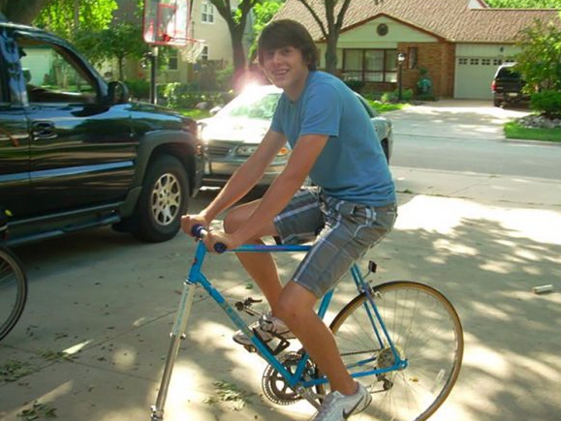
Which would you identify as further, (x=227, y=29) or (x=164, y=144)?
(x=227, y=29)

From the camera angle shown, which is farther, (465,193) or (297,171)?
(465,193)

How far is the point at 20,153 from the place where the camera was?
22.0 ft

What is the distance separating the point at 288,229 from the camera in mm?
4011

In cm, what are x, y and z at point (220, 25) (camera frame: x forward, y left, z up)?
(5590, 387, 1193)

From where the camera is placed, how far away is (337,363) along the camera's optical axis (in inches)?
148

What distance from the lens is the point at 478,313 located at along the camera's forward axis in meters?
6.18

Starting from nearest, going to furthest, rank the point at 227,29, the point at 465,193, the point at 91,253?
the point at 91,253 → the point at 465,193 → the point at 227,29

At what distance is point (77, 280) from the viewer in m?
6.96

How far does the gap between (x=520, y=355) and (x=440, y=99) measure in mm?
40672

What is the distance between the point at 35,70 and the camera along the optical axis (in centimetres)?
727

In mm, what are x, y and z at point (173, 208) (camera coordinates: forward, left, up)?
(8639, 1064, 19)

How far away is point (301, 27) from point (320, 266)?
103 centimetres

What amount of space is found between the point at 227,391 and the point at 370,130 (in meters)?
1.71

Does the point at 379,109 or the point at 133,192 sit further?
the point at 379,109

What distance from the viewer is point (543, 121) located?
26.0 metres

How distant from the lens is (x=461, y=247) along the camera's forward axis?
8360 mm

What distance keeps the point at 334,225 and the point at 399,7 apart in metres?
47.1

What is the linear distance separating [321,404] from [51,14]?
45.7 metres

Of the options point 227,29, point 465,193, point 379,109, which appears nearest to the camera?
point 465,193

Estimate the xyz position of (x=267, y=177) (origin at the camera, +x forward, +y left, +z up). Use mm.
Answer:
(10886, 158, 415)

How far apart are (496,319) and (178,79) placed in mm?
48403

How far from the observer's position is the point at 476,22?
153 ft
